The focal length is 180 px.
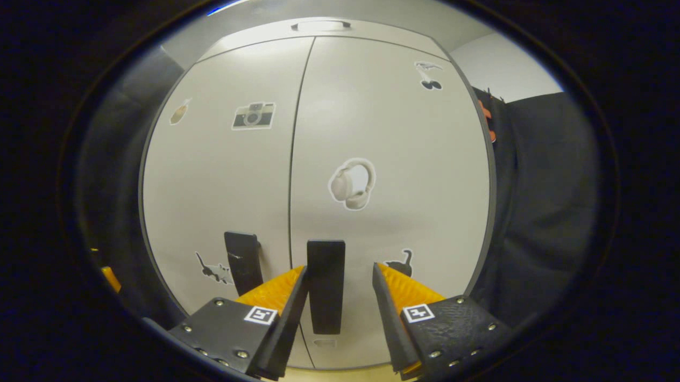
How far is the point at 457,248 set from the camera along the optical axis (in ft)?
0.458

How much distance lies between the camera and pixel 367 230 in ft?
0.432

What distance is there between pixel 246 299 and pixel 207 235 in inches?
3.45

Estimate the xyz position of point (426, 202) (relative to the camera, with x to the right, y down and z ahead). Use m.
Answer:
(0.077, 0.011, 0.137)

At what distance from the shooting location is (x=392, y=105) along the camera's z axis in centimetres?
13.8

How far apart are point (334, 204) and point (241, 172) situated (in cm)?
8.2

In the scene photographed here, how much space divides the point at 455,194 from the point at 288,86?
0.662ft

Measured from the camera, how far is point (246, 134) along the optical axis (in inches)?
4.92

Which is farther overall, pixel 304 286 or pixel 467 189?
pixel 467 189

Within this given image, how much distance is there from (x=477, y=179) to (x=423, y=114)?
0.099 m

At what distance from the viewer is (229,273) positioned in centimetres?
12.0

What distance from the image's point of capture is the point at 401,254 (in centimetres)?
13.4

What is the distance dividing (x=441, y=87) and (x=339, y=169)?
17.9 centimetres

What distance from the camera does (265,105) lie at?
127 mm

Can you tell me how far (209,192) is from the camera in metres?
0.120

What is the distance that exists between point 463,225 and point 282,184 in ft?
0.587

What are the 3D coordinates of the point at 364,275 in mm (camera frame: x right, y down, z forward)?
(21, 84, 132)

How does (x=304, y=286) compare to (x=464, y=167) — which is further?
(x=464, y=167)

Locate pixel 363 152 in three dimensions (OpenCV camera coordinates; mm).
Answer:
(19, -35, 134)

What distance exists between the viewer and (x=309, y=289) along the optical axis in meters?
0.113
